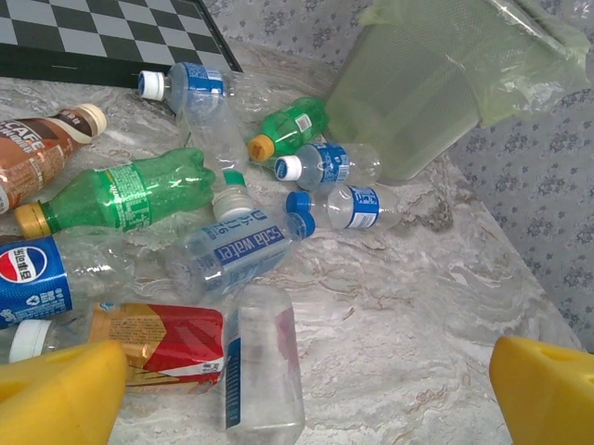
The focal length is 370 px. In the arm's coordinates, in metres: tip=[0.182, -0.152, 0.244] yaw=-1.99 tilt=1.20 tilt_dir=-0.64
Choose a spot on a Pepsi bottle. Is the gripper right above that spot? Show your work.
Pepsi bottle: pixel (37, 273)
Going straight down, the gripper lands: below the image
Gap right in the image ≈ -0.102 m
Gap up in the image ≈ 0.091 m
Image right, in the arm's axes = (cos(yaw), sin(yaw)) = (cos(-1.99), sin(-1.99)) = (-0.407, -0.913)
Image up, in the arm's axes = (-sin(yaw), cos(yaw)) = (0.913, -0.407)
Move = gap right × image right + gap up × image up = -0.102 × (-0.407, -0.913) + 0.091 × (0.913, -0.407) = (0.125, 0.056) m
Target = tip + move = (0.182, -0.152) + (0.125, 0.056) = (0.307, -0.096) m
Length of the move = √(0.125² + 0.056²) = 0.137 m
Lined up (within 0.02 m)? 0.137 ≥ 0.02, so no
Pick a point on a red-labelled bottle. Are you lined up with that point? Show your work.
Red-labelled bottle: pixel (167, 334)
Going straight down, the gripper lands: below the image
Gap right in the image ≈ -0.013 m
Gap up in the image ≈ 0.070 m
Image right, in the arm's axes = (cos(yaw), sin(yaw)) = (cos(-1.99), sin(-1.99)) = (-0.407, -0.913)
Image up, in the arm's axes = (-sin(yaw), cos(yaw)) = (0.913, -0.407)
Move = gap right × image right + gap up × image up = -0.013 × (-0.407, -0.913) + 0.070 × (0.913, -0.407) = (0.069, -0.017) m
Target = tip + move = (0.182, -0.152) + (0.069, -0.017) = (0.251, -0.169) m
Length of the move = √(0.069² + (-0.017)²) = 0.071 m
Lined up (within 0.02 m)? 0.071 ≥ 0.02, so no
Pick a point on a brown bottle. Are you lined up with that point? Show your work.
Brown bottle: pixel (37, 153)
Going straight down, the gripper lands: below the image
Gap right in the image ≈ -0.144 m
Gap up in the image ≈ 0.193 m
Image right, in the arm's axes = (cos(yaw), sin(yaw)) = (cos(-1.99), sin(-1.99)) = (-0.407, -0.913)
Image up, in the arm's axes = (-sin(yaw), cos(yaw)) = (0.913, -0.407)
Move = gap right × image right + gap up × image up = -0.144 × (-0.407, -0.913) + 0.193 × (0.913, -0.407) = (0.235, 0.053) m
Target = tip + move = (0.182, -0.152) + (0.235, 0.053) = (0.417, -0.099) m
Length of the move = √(0.235² + 0.053²) = 0.241 m
Lined up (within 0.02 m)? 0.241 ≥ 0.02, so no
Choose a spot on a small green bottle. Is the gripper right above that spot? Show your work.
Small green bottle: pixel (292, 125)
Going straight down, the gripper lands: below the image
Gap right in the image ≈ 0.075 m
Gap up in the image ≈ 0.364 m
Image right, in the arm's axes = (cos(yaw), sin(yaw)) = (cos(-1.99), sin(-1.99)) = (-0.407, -0.913)
Image up, in the arm's axes = (-sin(yaw), cos(yaw)) = (0.913, -0.407)
Move = gap right × image right + gap up × image up = 0.075 × (-0.407, -0.913) + 0.364 × (0.913, -0.407) = (0.302, -0.217) m
Target = tip + move = (0.182, -0.152) + (0.302, -0.217) = (0.484, -0.369) m
Length of the move = √(0.302² + (-0.217)²) = 0.372 m
Lined up (within 0.02 m)? 0.372 ≥ 0.02, so no
